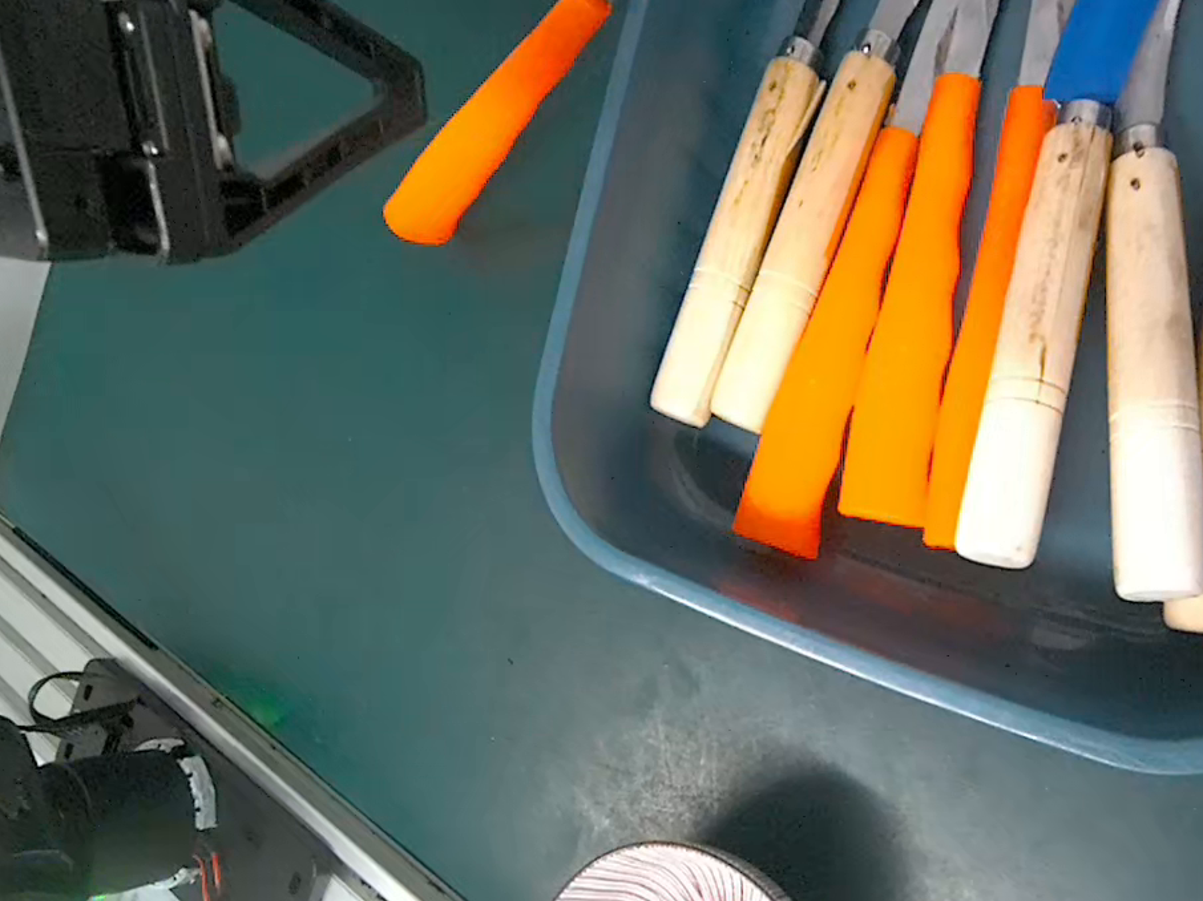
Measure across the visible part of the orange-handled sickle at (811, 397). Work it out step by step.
Real size ~ 14.2 cm
Edges: (774, 547), (878, 135)
Size in pixels = sqrt((878 - 774)**2 + (547 - 135)**2) = 425 px
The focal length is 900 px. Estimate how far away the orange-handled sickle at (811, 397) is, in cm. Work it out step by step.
Depth = focal length * real size / size in pixels = 900 * 14.2 / 425 = 30.1 cm
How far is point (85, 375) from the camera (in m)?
0.528
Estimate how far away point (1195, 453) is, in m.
0.258
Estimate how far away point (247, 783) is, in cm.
43.9
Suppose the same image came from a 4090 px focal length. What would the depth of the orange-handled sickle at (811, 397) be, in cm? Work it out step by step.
Depth = focal length * real size / size in pixels = 4090 * 14.2 / 425 = 136.7 cm
